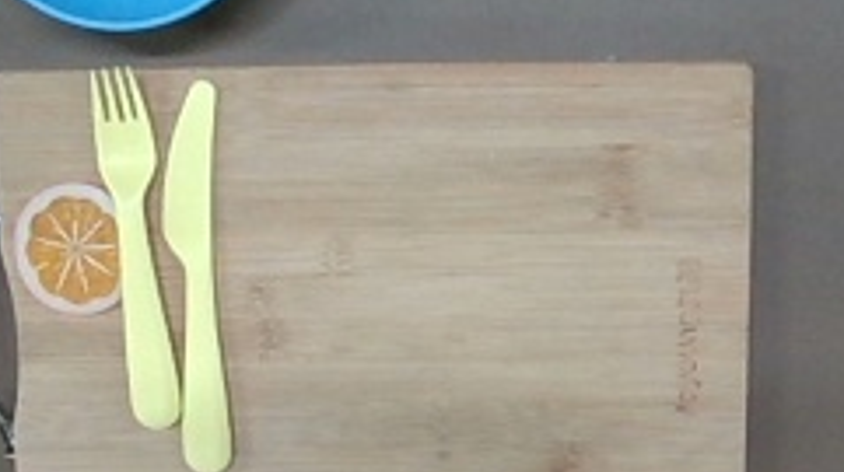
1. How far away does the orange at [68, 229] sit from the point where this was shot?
roughly 23.3 inches
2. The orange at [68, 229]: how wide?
roughly 1.7 inches
